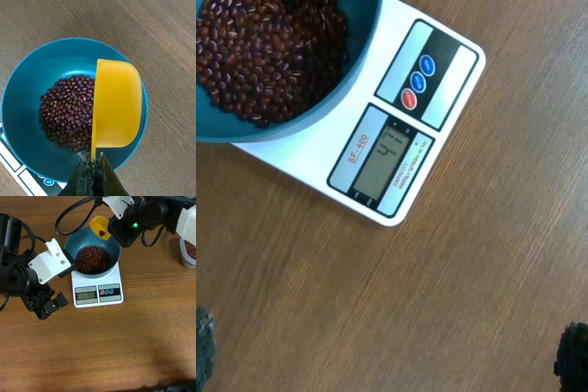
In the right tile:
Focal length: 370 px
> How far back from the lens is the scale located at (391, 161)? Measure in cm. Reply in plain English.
The camera sees the scale located at (391, 161) at a depth of 27.4cm.
